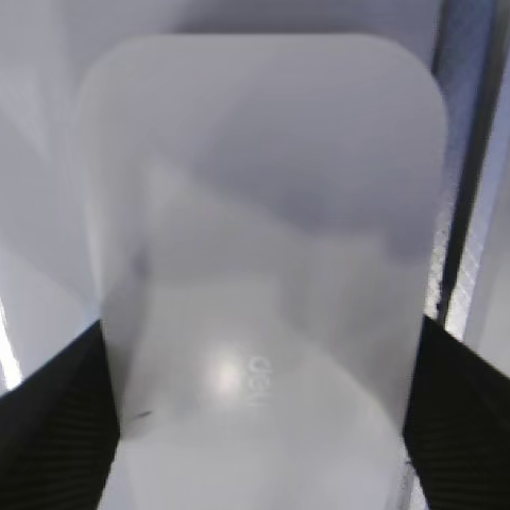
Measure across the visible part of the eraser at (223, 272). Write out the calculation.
True size: about 5.9 cm
Edge pixels: (96, 272), (427, 272)
Size in pixels = 427 - 96 = 331 px
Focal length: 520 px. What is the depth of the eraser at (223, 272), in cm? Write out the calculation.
Distance from the camera = focal length * true size / size in pixels = 520 * 5.9 / 331 = 9.3 cm
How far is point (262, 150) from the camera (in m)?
0.086
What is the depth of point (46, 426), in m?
0.078
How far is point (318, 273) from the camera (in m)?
0.093
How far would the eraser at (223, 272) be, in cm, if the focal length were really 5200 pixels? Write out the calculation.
Distance from the camera = focal length * true size / size in pixels = 5200 * 5.9 / 331 = 92.7 cm
